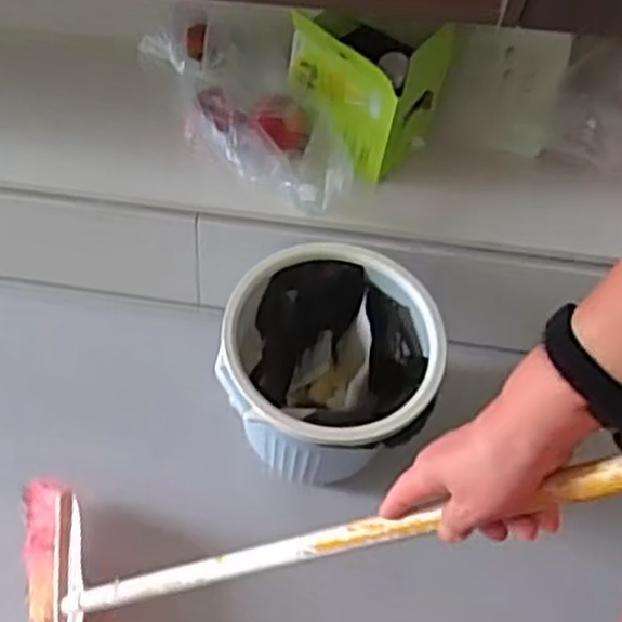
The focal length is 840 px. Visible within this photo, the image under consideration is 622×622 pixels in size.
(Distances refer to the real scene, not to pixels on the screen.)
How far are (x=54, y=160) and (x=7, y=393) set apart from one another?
1.613 ft

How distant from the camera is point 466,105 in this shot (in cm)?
118.0

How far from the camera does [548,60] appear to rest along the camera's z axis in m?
1.08

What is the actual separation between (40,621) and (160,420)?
0.48 m

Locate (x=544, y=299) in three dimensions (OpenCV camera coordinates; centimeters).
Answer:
(31.3, -1.9, 120.7)

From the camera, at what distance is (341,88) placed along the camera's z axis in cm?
104.3

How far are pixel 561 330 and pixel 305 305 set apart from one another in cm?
64.6

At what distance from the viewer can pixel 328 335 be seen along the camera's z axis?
1225mm

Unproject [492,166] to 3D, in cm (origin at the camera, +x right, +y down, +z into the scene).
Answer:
(23.3, -19.2, 113.6)

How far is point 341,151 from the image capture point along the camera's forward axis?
1078 mm

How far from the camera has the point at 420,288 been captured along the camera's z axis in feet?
3.70

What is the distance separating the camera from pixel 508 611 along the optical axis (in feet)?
3.86

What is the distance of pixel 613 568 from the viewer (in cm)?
117.5

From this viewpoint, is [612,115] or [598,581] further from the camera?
[598,581]

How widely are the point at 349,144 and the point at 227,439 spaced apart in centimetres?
64.1

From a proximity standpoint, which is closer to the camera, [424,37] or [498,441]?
[498,441]

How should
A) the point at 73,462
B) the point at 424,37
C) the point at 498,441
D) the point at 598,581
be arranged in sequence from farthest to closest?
the point at 73,462 → the point at 598,581 → the point at 424,37 → the point at 498,441

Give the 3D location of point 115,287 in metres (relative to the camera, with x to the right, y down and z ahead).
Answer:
(-0.311, -0.038, 1.293)

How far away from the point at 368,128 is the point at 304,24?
0.15 metres

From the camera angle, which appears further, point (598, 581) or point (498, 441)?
point (598, 581)

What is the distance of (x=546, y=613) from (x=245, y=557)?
57.4cm

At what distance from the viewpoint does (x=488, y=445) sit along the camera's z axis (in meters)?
0.53

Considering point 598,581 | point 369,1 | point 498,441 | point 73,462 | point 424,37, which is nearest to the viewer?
point 498,441
